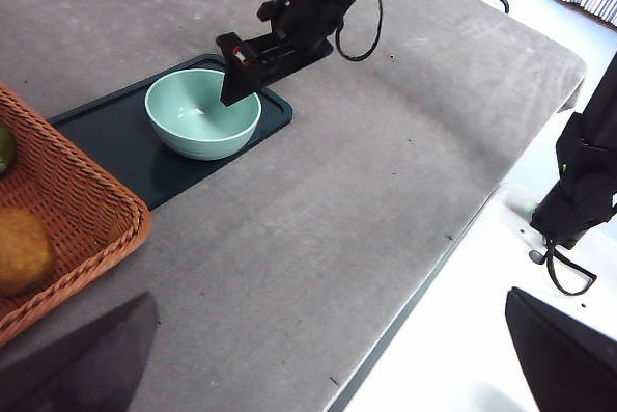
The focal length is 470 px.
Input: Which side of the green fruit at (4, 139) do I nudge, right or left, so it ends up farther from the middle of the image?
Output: right
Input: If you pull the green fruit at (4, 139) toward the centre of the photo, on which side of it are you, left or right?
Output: right
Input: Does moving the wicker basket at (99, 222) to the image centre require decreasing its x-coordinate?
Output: no
